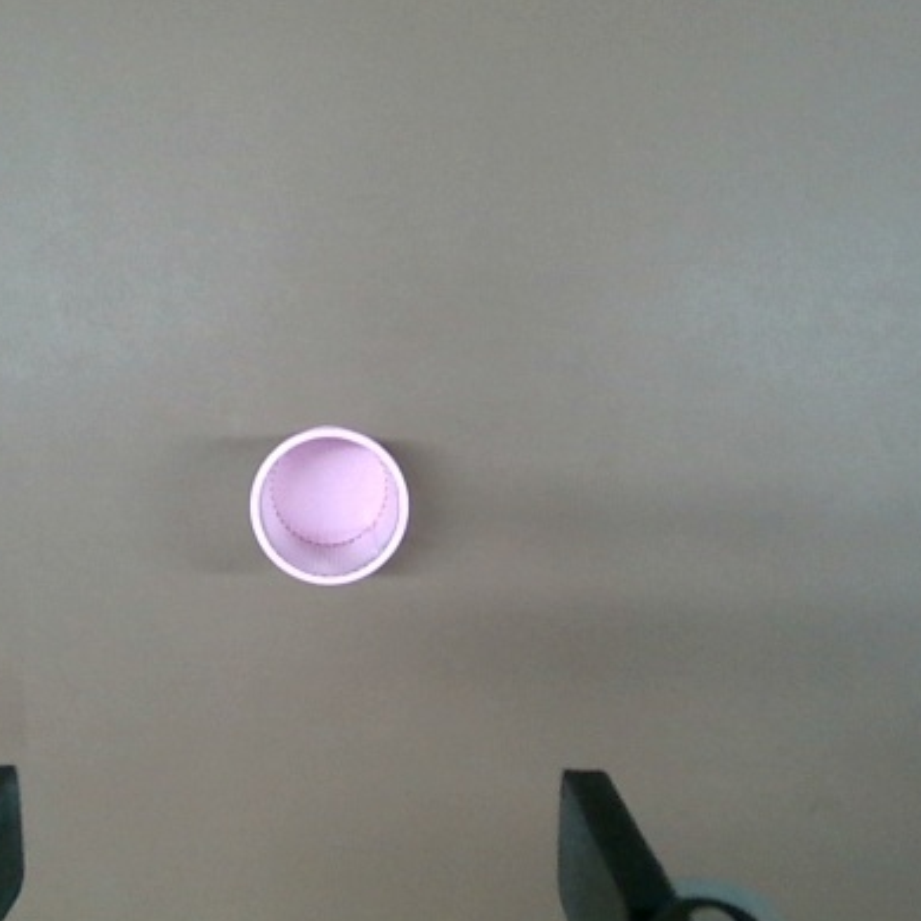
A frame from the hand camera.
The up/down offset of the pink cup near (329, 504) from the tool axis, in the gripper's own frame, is 0.8 cm up.
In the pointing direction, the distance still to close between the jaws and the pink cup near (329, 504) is 44.7 cm.
